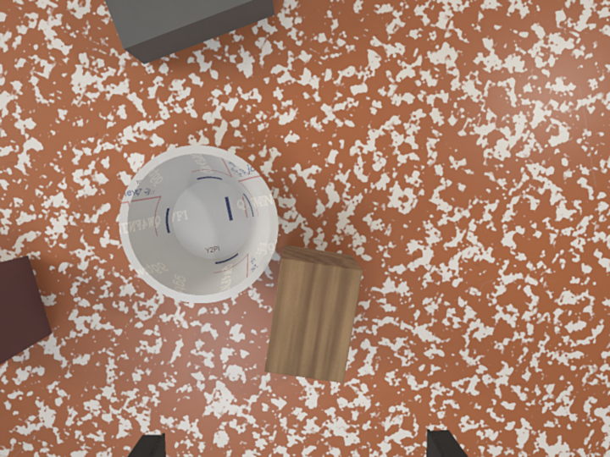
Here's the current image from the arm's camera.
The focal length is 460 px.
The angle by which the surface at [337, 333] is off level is 0 degrees.
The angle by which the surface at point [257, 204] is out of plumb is 22 degrees.
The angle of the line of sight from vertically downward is 6 degrees.
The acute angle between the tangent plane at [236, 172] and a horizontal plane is 69 degrees.
